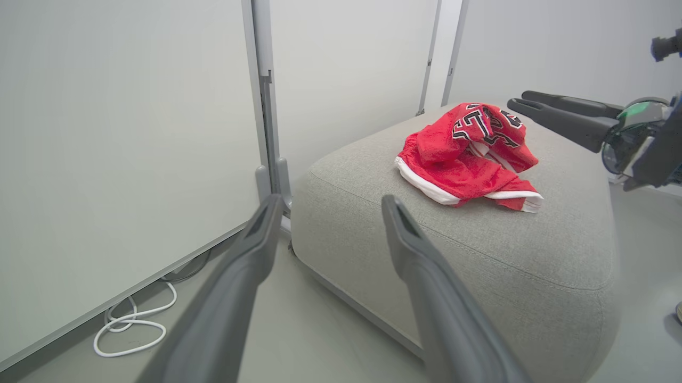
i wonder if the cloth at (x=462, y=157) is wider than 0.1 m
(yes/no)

yes

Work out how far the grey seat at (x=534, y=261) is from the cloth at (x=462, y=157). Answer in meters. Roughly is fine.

It comes to 0.18 m.

